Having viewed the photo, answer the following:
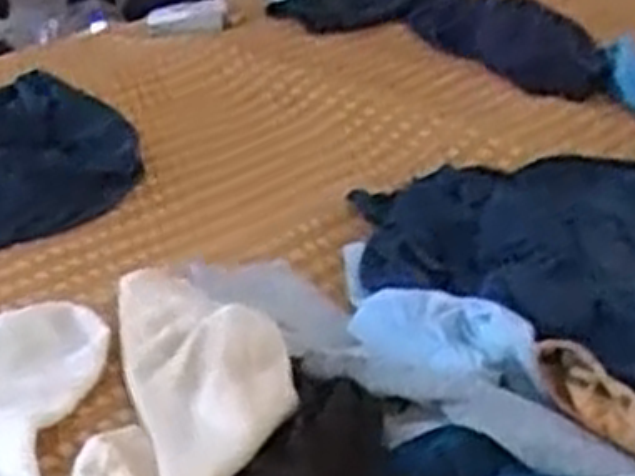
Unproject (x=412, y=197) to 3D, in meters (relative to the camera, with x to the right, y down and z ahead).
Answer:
(0.066, -0.029, 0.912)

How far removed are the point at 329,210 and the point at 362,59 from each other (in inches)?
11.55

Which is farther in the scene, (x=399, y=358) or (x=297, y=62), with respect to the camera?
(x=297, y=62)

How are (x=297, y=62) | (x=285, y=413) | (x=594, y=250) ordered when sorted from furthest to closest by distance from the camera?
(x=297, y=62)
(x=594, y=250)
(x=285, y=413)

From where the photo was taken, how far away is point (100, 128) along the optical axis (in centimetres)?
94.0

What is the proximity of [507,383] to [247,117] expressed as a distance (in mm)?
423

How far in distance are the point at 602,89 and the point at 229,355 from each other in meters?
0.599

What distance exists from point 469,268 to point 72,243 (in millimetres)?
260

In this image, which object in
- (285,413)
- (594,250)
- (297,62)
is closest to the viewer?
(285,413)

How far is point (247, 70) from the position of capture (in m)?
1.116

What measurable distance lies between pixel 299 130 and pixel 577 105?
0.867ft

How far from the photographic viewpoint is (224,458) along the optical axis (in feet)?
2.064

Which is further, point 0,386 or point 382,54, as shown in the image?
point 382,54

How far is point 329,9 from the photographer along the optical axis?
127.9 centimetres

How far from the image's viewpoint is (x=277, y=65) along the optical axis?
113.9cm

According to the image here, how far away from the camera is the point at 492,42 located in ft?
3.989

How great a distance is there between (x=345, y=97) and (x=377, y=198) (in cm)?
18.9

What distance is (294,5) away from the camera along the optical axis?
4.184 ft

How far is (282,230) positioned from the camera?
0.901m

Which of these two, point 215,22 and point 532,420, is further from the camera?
point 215,22

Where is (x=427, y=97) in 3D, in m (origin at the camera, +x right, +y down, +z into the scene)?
(0.091, -0.119, 1.099)

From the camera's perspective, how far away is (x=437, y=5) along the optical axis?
4.142 feet

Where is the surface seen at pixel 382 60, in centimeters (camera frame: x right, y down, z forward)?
(5.8, -16.2, 118.3)
